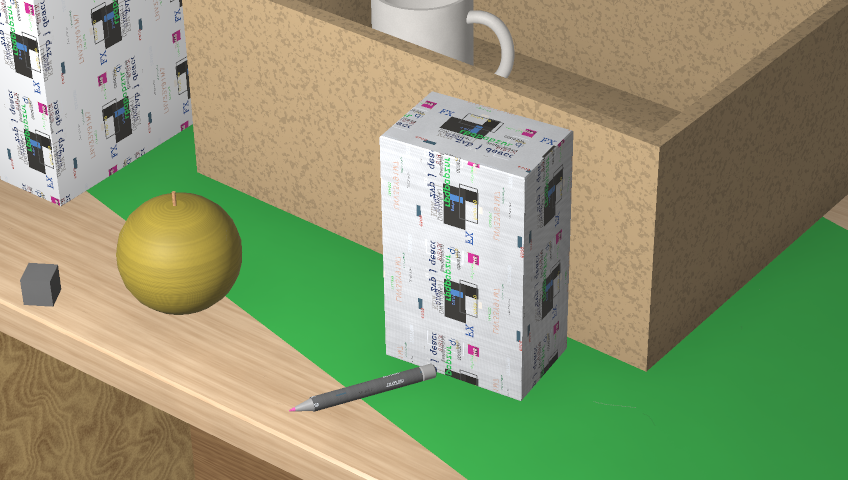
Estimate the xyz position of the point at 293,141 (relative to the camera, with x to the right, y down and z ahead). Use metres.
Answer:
(-0.092, -0.069, 1.455)

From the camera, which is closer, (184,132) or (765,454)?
(765,454)

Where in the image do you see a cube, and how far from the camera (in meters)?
(40, 284), 1.394 meters

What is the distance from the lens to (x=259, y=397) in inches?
51.90

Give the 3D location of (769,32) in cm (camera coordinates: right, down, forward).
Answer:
(25.3, -15.2, 151.2)

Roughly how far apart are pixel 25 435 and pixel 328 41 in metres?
0.828

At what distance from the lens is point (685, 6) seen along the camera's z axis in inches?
61.05

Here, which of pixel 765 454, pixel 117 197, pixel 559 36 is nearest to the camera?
pixel 765 454

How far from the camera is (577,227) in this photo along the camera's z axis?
131.4 cm

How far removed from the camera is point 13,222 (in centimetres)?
149.0

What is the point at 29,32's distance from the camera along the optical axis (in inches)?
56.32

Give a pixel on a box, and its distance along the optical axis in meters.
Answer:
(476,242), 1.261 meters

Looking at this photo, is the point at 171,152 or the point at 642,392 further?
the point at 171,152

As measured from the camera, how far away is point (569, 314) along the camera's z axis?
1.356 meters

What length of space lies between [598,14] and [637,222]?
1.210 feet

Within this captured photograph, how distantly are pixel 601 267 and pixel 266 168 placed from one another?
29.3 centimetres

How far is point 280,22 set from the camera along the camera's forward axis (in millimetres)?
1406

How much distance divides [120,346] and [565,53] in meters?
0.477

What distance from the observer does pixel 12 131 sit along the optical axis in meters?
1.498
